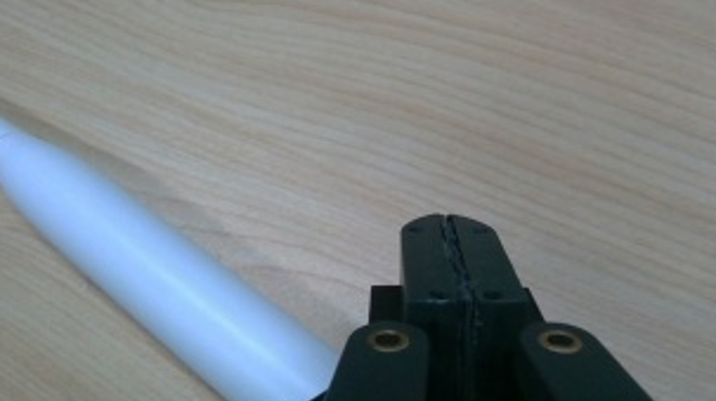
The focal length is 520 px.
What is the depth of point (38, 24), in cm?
20.8
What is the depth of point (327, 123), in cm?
17.9
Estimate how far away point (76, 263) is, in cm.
15.3
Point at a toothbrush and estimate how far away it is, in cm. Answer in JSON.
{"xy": [239, 343], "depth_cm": 11.0}
